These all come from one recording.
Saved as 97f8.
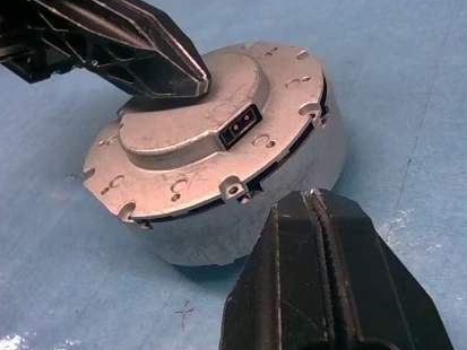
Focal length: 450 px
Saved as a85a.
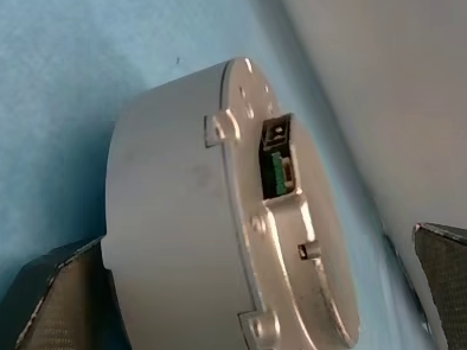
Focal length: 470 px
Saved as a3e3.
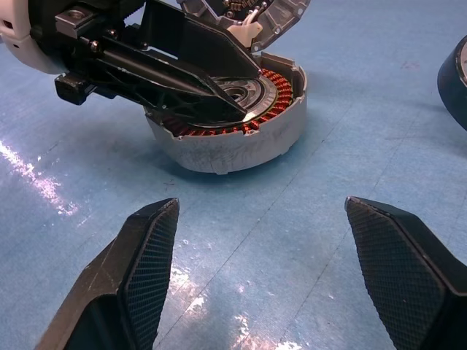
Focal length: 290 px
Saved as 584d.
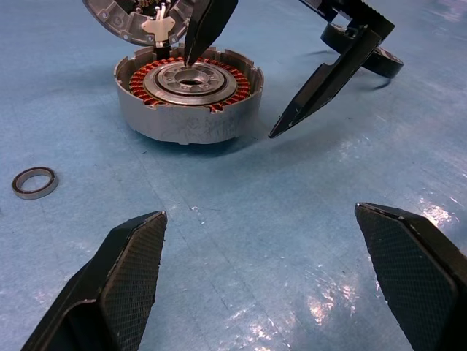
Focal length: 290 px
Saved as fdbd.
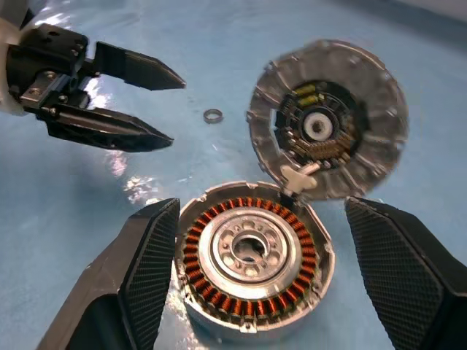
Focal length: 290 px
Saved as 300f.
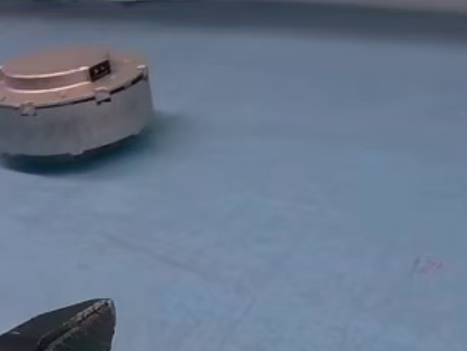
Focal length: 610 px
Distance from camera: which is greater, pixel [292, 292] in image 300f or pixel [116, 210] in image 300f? Farther: pixel [116, 210] in image 300f
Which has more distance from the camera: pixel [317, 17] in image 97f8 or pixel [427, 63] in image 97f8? The more distant is pixel [317, 17] in image 97f8.
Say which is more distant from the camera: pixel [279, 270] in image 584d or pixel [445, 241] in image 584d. That's pixel [279, 270] in image 584d.
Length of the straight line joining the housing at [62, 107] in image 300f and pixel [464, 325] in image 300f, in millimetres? ~218 millimeters
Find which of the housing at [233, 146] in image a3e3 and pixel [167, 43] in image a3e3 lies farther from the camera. Looks like pixel [167, 43] in image a3e3.
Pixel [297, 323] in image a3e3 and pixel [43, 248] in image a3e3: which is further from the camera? Pixel [43, 248] in image a3e3 is more distant.
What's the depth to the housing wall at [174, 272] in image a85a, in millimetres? Around 85 millimeters.
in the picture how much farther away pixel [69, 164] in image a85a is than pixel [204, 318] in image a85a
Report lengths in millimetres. Close to 25 millimeters.
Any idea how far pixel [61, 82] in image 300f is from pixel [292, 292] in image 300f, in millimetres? Roughly 179 millimeters in a straight line.
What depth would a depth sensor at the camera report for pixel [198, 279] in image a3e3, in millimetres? About 126 millimeters.
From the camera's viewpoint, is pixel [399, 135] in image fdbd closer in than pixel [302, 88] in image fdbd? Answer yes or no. yes
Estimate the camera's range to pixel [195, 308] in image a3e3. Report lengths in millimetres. That's 118 millimeters.
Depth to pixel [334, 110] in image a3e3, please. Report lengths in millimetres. I'd say 194 millimeters.
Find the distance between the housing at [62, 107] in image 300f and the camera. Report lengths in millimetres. I'd say 317 millimeters.
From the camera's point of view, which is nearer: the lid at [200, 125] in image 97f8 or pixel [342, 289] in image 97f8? Pixel [342, 289] in image 97f8 is in front.
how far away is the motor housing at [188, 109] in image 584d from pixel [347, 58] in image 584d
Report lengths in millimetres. Roughly 90 millimeters.
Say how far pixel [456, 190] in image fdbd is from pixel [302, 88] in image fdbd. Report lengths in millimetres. It's about 176 millimeters.
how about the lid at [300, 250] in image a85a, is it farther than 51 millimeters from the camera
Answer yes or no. yes
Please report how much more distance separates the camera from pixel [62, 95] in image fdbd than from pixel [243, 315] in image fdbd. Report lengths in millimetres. Pixel [62, 95] in image fdbd is 42 millimeters farther back.
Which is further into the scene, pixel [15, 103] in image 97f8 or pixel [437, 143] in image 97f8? Looks like pixel [15, 103] in image 97f8.
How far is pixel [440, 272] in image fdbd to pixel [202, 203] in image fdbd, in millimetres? Best guess: 145 millimeters.
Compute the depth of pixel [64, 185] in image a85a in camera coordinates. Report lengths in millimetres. The camera is 107 millimeters from pixel [64, 185] in image a85a.
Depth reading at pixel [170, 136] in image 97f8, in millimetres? About 146 millimeters from the camera.
